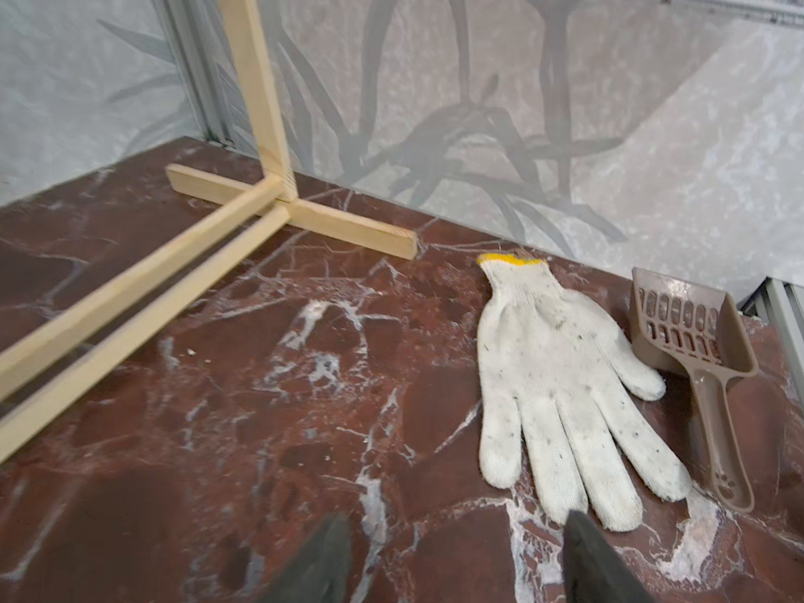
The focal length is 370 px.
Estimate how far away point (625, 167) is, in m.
0.383
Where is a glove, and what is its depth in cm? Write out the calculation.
Location: (556, 357)
Edges: (482, 393), (664, 390)
Size in pixels = √((664 - 482)² + (393 - 390)²) = 182 px
Physical size ≈ 13.6 cm
Distance = focal length · physical size / size in pixels = 370 · 13.6 / 182 = 27.6 cm
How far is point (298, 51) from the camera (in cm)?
44.4
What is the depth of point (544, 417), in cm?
24.7
